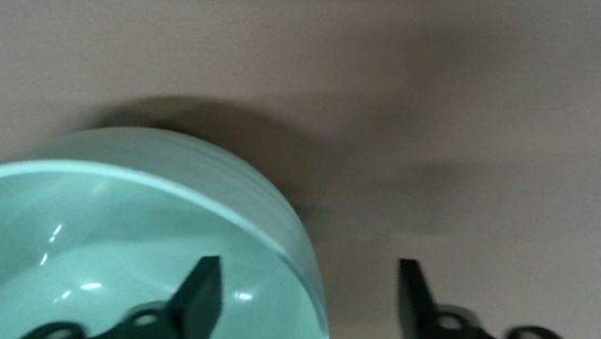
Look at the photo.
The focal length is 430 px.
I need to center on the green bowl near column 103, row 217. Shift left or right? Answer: left
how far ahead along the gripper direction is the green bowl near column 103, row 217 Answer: 13 mm
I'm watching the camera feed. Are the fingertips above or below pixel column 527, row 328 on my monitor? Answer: above
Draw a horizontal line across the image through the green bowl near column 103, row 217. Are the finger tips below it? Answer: yes
